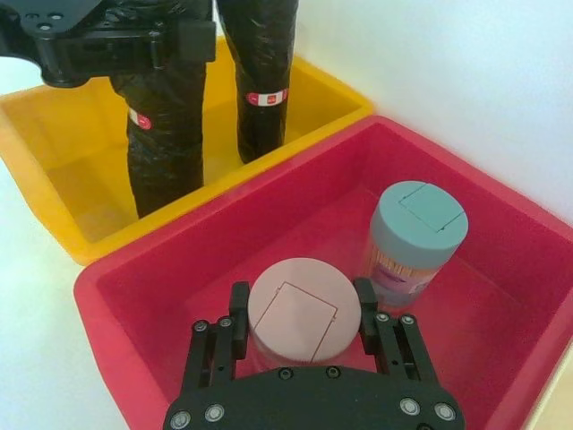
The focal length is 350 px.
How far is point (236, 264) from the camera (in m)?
0.251
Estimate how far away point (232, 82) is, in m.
0.361
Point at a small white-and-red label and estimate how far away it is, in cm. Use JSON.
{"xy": [263, 100], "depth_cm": 26.4}
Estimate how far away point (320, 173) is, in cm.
25.4
